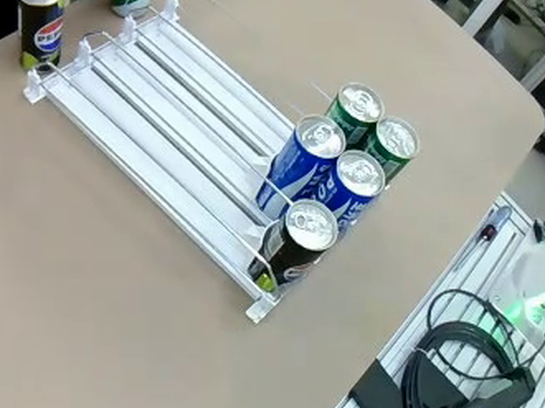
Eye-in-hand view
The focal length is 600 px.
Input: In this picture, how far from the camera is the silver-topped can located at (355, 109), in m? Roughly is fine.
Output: 0.58m
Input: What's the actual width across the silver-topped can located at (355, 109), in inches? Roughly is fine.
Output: 2in
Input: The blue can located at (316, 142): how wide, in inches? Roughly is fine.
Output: 2in
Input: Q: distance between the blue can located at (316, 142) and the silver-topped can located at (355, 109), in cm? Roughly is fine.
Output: 7cm
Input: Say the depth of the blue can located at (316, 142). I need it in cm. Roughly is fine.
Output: 55cm
